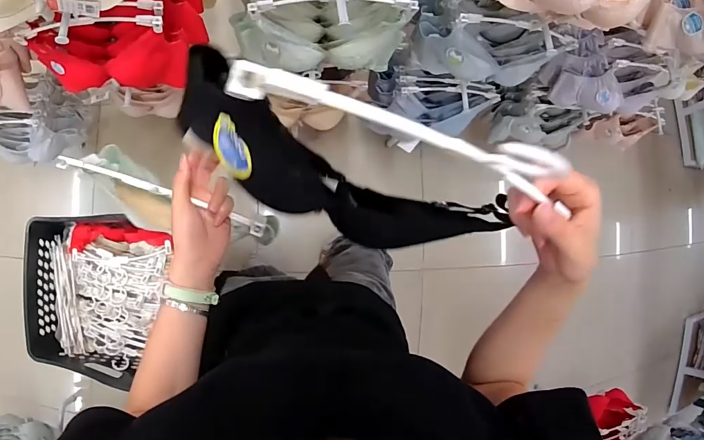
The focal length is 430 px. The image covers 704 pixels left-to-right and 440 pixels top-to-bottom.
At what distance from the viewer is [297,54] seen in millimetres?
687

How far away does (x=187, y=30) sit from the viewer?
0.71m

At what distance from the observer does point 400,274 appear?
1482 mm

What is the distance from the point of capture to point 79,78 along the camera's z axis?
61.7 centimetres

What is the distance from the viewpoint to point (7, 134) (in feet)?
2.79

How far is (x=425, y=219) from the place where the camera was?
1.190 feet

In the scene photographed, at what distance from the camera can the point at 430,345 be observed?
1.54 metres

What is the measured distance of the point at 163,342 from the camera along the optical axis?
415 mm

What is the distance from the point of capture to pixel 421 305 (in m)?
1.52
